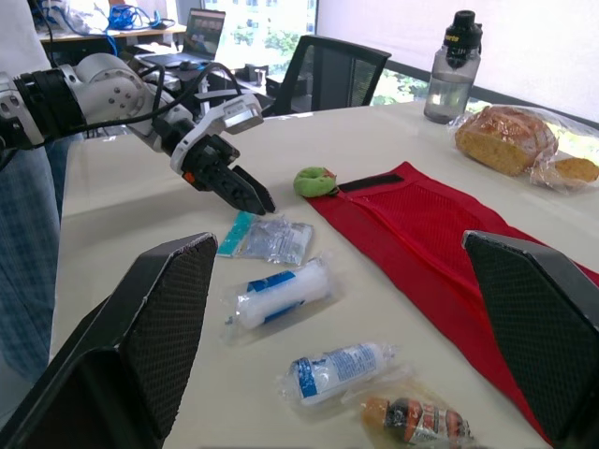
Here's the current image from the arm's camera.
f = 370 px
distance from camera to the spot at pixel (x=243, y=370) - 26.8 cm
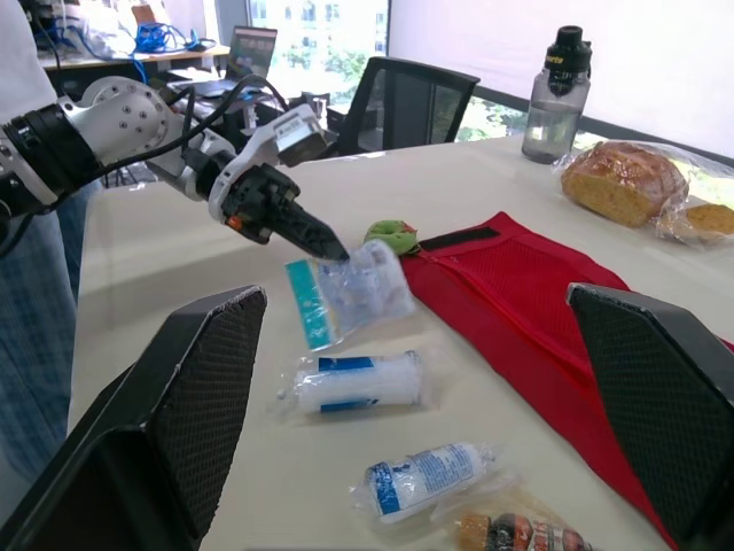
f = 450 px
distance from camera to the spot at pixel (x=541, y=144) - 71.6 cm
